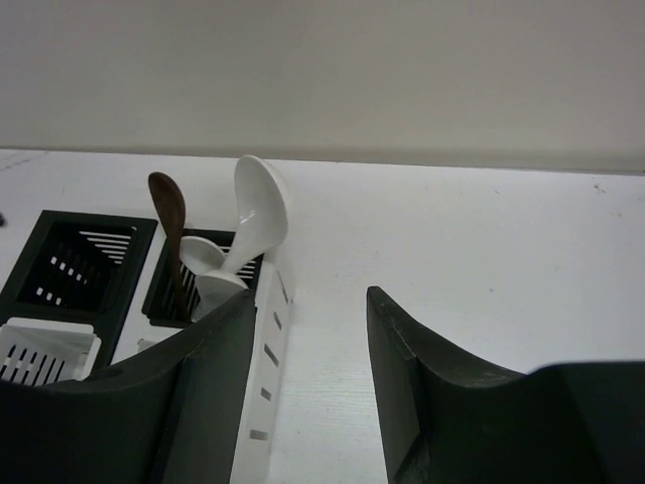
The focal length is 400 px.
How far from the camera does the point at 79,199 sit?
509mm

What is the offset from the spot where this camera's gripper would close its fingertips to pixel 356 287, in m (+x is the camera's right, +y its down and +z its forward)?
(0.041, 0.029, 0.299)

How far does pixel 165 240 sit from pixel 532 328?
378 millimetres

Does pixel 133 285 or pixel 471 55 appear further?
pixel 471 55

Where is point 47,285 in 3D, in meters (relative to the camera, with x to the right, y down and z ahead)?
(-0.241, 0.036, 0.343)

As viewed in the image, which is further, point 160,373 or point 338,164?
point 338,164

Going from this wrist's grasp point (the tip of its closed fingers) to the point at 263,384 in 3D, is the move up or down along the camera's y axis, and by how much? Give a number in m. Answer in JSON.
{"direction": "down", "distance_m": 0.089}

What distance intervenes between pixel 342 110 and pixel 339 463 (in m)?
0.37

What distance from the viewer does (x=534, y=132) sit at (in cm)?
48.0

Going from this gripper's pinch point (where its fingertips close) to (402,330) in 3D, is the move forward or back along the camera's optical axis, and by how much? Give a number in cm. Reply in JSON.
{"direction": "back", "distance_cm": 5.0}

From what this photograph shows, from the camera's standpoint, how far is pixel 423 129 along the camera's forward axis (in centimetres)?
48.5

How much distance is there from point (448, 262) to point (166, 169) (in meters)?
0.38

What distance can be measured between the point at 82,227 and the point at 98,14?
0.658 feet

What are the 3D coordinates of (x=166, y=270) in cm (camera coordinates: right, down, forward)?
(-12.9, 2.1, 32.6)

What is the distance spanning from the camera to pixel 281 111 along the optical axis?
1.535 ft

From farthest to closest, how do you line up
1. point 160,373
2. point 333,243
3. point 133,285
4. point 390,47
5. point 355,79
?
point 333,243 → point 355,79 → point 390,47 → point 133,285 → point 160,373

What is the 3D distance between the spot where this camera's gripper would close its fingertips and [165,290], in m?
0.22

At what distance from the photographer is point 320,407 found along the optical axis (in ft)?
1.28

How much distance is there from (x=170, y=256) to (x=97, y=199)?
25.4cm

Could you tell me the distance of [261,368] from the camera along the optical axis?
0.30 meters

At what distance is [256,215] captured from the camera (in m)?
0.30

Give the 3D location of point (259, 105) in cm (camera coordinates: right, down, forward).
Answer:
(-7.5, -16.2, 46.1)

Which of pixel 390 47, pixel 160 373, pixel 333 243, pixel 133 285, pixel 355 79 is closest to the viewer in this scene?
pixel 160 373

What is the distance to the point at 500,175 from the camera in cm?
51.5

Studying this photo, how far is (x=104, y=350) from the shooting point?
0.948ft

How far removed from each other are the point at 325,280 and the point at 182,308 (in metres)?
0.17

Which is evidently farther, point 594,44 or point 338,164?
point 338,164
